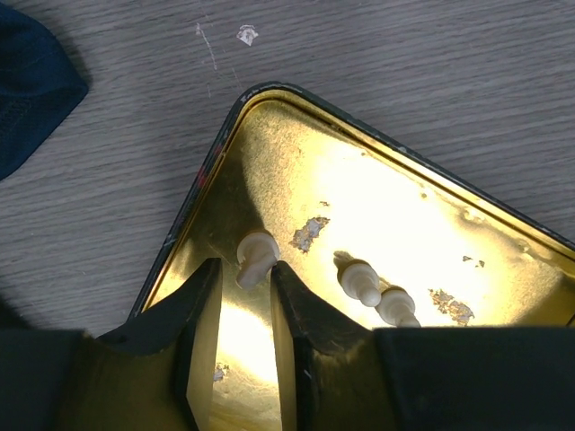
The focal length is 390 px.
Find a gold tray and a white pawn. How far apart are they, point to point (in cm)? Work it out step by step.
Gold tray: at (305, 174), depth ≈ 16.2 cm
White pawn: at (257, 247), depth ≈ 16.1 cm
Offset across the image ≈ 3.6 cm
Depth offset = 16.2 - 16.1 = 0.1 cm
Distance = sqrt(offset across the image^2 + depth offset^2) = sqrt(3.6^2 + 0.1^2) = 3.6 cm
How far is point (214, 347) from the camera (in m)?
0.12
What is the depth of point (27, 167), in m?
0.17
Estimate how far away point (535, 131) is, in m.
0.16
